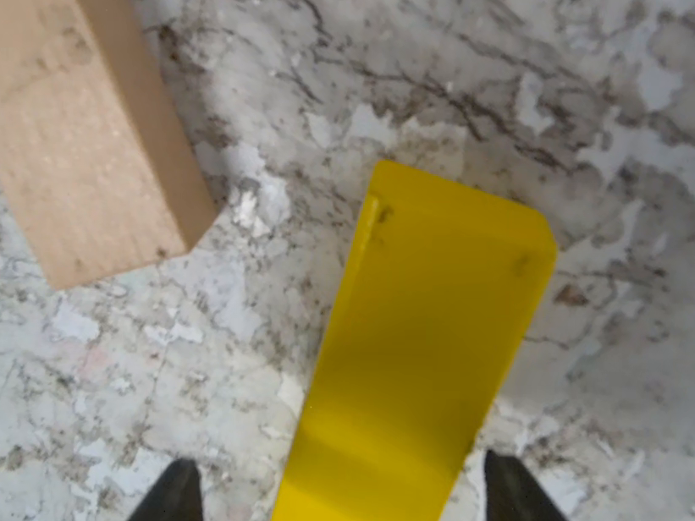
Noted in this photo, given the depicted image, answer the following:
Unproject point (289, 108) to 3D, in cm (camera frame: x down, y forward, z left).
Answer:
(-2.5, 9.6, 1.0)

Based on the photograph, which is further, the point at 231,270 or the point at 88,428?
the point at 88,428

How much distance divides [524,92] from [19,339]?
11.7cm

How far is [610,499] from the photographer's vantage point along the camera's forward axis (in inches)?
4.90

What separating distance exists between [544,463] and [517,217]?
0.179 ft

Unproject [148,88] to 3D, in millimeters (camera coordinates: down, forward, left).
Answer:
(-27, 91, 33)

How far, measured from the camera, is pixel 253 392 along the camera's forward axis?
0.125 m

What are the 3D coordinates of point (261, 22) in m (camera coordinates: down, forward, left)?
(-0.037, 0.090, 0.014)

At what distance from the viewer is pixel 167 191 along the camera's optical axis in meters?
0.092

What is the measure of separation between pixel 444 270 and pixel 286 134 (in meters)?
0.035

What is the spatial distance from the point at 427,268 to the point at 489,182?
0.78 inches

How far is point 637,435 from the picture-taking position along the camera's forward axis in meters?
0.116

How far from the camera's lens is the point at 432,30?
0.087 m

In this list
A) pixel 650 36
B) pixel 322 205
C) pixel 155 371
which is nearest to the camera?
pixel 650 36

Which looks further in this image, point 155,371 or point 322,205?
point 155,371

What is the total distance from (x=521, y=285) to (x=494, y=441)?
4.5 centimetres

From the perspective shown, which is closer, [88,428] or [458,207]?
[458,207]

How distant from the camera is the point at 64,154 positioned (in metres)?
0.090

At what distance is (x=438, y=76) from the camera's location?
0.090 m

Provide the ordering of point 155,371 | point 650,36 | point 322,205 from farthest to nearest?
point 155,371, point 322,205, point 650,36

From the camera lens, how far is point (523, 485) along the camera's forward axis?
0.094m

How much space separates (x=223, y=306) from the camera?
11.7 centimetres

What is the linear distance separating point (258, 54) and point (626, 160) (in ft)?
0.206
